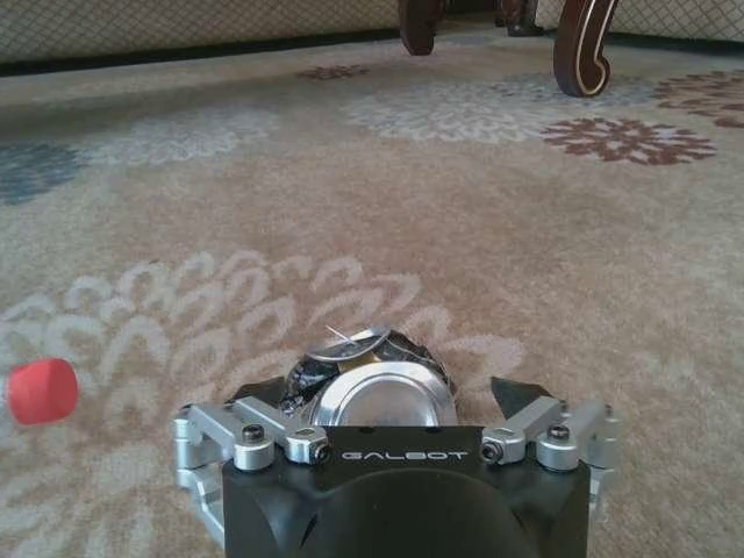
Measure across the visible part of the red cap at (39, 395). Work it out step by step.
Actual size ≈ 3.1 cm
Edges: (34, 361), (44, 423)
Apparent size = sqrt((44 - 34)^2 + (423 - 361)^2) = 63 px
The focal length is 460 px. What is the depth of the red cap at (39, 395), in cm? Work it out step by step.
Depth = focal length * actual size / apparent size = 460 * 3.1 / 63 = 22.6 cm
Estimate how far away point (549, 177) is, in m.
0.52
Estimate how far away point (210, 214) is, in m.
0.48
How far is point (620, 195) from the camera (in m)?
0.47
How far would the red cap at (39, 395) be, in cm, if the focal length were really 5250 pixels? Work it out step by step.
Depth = focal length * actual size / apparent size = 5250 * 3.1 / 63 = 258.3 cm
